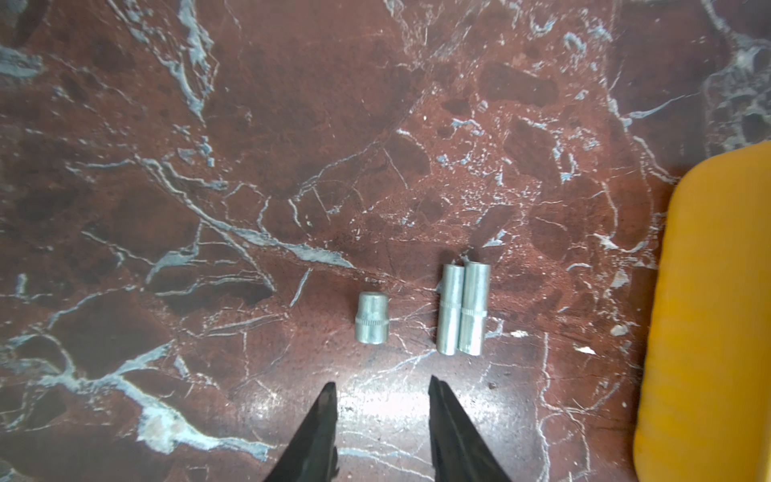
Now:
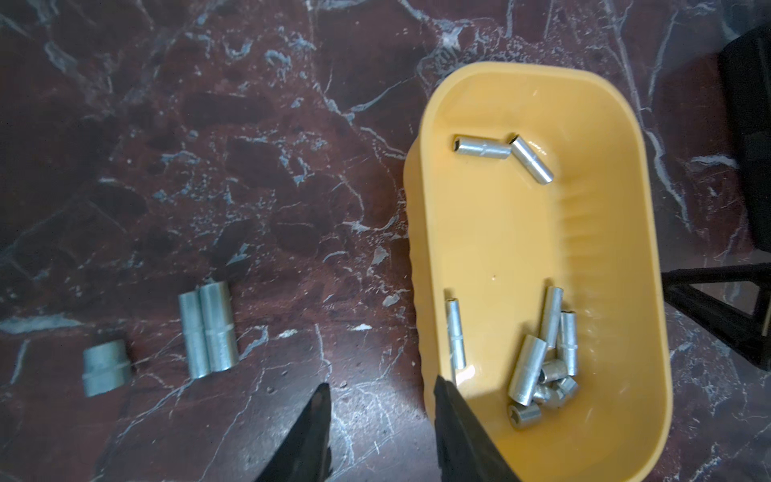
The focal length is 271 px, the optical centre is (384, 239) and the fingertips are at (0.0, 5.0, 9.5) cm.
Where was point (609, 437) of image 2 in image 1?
out of view
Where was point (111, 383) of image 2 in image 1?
[379, 337]
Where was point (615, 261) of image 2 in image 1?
out of view
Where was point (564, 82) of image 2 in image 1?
out of view
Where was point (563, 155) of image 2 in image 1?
out of view
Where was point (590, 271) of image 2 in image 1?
out of view
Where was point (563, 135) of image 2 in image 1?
out of view
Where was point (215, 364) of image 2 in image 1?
[467, 347]
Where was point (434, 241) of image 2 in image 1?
out of view
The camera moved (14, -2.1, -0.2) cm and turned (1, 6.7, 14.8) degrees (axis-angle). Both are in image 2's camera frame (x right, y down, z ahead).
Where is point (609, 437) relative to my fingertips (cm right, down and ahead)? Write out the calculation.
Match in image 1: out of view, so can't triangulate
Depth by eye ≈ 19.0 cm
Right of the camera ≈ 15.9 cm
Down from the camera ≈ 13.1 cm
Offset = (right, down, depth) − fingertips = (15.9, 13.1, 19.0) − (0.0, 5.0, 9.5) = (15.9, 8.1, 9.5) cm
Would closing now pinch that exact spot? no
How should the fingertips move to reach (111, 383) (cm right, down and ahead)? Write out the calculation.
Match in image 1: (379, 337)
Lens distortion: small
Corrected for the turn = (379, 337) rotated by (-1, -6.7, -14.8) degrees = (374, 345)
Parallax in x = 374 − 111 = 263 px
Pixels from centre = 374 − 384 = -10 px
Depth = (focal length × move right − pixels from centre × move ahead) / parallax = (271 × 14 − (-10) × (-0.2)) / 263 = (3794 − 2) / 263 = 3792 / 263 = 14.4 cm
Right of the camera ≈ -14.6 cm
Down from the camera ≈ 7.2 cm
Offset = (right, down, depth) − fingertips = (-14.6, 7.2, 14.4) − (0.0, 5.0, 9.5) = (-14.6, 2.2, 4.9) cm
Would closing now pinch that exact spot? no
